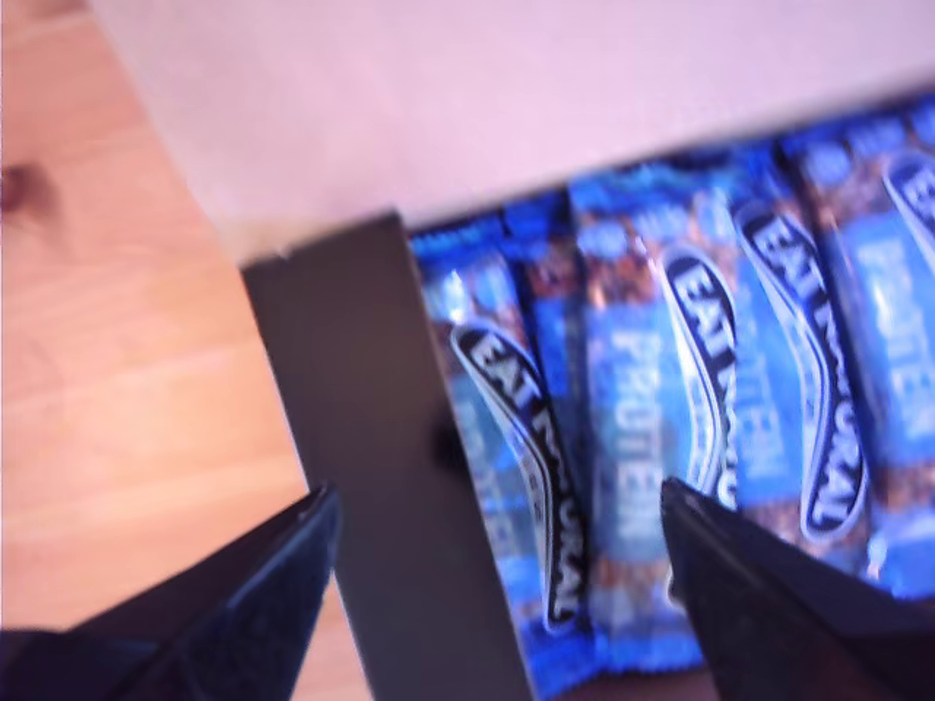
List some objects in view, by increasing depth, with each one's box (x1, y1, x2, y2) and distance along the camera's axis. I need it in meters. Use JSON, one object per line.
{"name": "open cardboard box", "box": [92, 0, 935, 701], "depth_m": 0.142}
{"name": "blue protein bar", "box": [571, 164, 736, 672], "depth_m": 0.161}
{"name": "blue protein bar", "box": [783, 96, 935, 597], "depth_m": 0.175}
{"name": "blue protein bar", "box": [728, 149, 869, 574], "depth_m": 0.180}
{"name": "blue protein bar", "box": [413, 237, 598, 698], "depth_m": 0.183}

